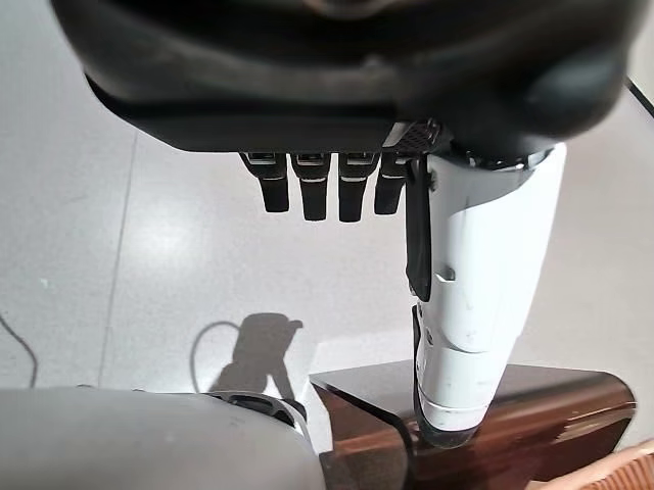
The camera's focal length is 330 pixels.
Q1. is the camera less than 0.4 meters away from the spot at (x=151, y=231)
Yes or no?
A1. no

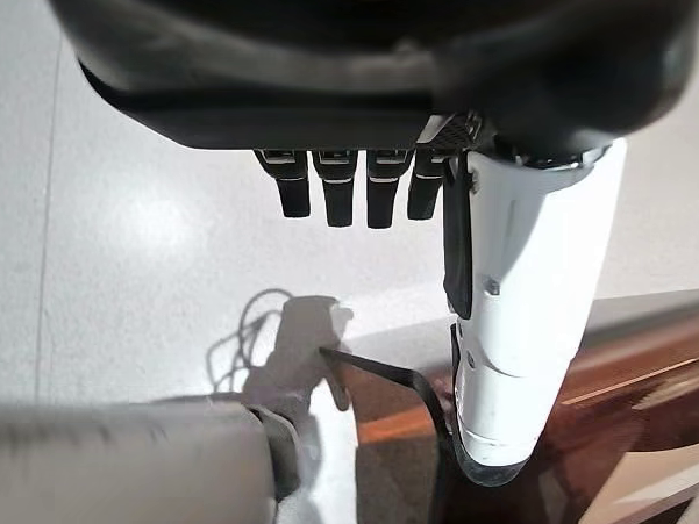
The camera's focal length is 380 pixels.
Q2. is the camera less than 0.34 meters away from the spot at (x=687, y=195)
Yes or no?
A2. no

